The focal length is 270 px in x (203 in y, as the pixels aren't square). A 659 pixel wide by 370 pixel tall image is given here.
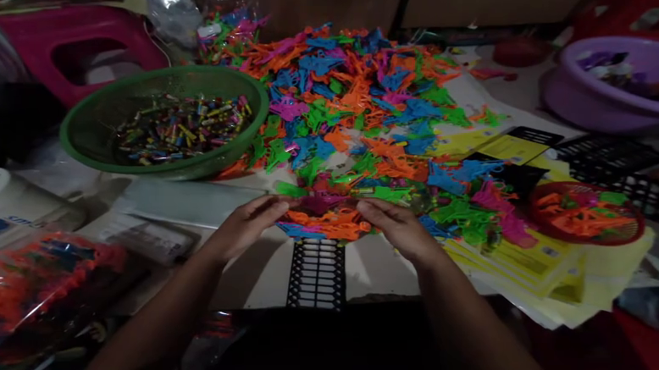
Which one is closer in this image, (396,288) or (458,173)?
(396,288)

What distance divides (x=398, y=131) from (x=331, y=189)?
274 millimetres

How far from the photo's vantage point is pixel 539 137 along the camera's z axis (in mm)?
623

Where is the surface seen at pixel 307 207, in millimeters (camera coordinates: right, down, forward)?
(-40, 52, 467)

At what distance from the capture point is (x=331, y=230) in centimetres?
36.2

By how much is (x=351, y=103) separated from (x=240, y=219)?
1.370ft

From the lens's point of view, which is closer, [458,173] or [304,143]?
[458,173]

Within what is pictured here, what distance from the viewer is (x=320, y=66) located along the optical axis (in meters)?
0.55

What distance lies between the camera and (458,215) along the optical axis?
0.47 meters

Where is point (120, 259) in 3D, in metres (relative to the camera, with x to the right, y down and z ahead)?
(-0.290, 0.137, 0.326)

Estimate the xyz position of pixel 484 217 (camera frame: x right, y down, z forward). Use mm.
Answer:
(246, 72, 477)

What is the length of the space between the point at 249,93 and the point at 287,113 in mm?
89

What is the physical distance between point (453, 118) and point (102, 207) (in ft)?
2.58

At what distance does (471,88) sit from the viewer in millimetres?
770

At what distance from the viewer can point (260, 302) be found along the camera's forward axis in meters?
0.37

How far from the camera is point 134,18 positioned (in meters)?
0.55

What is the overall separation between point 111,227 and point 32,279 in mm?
148

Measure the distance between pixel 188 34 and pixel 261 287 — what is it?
0.97 metres

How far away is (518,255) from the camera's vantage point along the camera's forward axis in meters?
0.45

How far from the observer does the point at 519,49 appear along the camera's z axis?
2.849 ft

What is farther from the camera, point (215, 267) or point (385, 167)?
point (385, 167)
